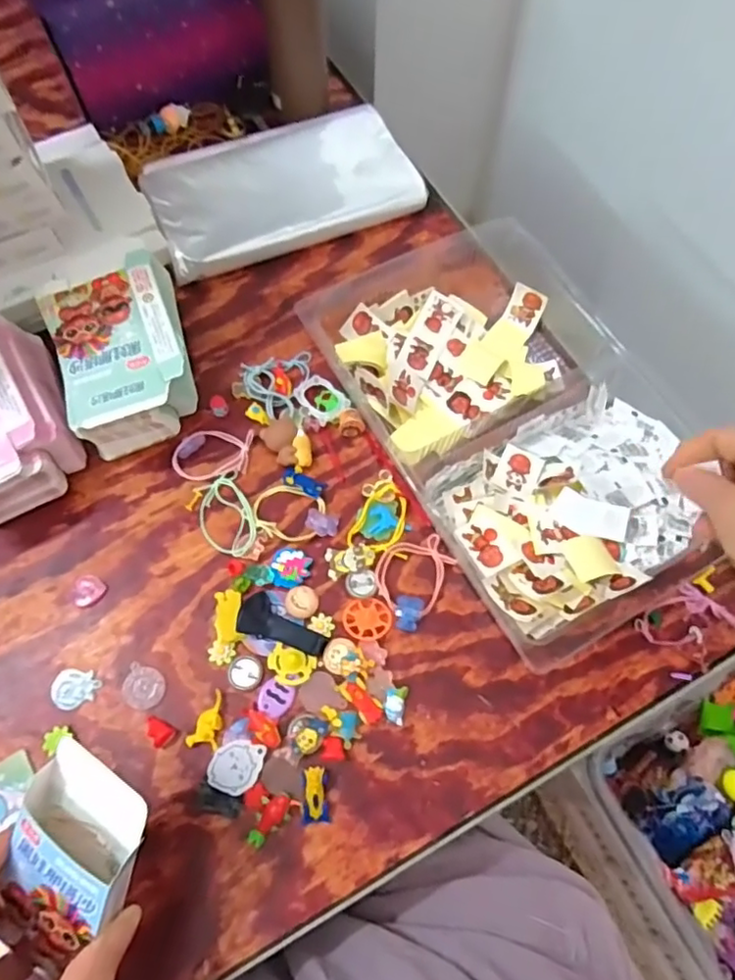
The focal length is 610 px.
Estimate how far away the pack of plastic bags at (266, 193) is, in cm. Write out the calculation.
Edge pixels: (160, 227), (403, 150)
Actual size ≈ 24.6 cm
Size in the image = √((403 − 160)² + (227 − 150)²) = 255 px
Depth = focal length × actual size / size in the image = 610 × 24.6 / 255 = 58.8 cm
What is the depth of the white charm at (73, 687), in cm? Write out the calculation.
Edge pixels: (50, 687), (100, 687)
Actual size ≈ 3.4 cm
Size in the image = 100 − 50 = 50 px
Depth = focal length × actual size / size in the image = 610 × 3.4 / 50 = 41.5 cm
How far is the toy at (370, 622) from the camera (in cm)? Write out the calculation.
Edge pixels: (341, 619), (393, 619)
Actual size ≈ 3.7 cm
Size in the image = 393 − 341 = 52 px
Depth = focal length × actual size / size in the image = 610 × 3.7 / 52 = 43.4 cm
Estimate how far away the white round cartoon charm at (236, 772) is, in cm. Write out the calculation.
Edge pixels: (247, 739), (225, 794)
Actual size ≈ 3.8 cm
Size in the image = √((247 − 225)² + (794 − 739)²) = 59 px
Depth = focal length × actual size / size in the image = 610 × 3.8 / 59 = 39.3 cm
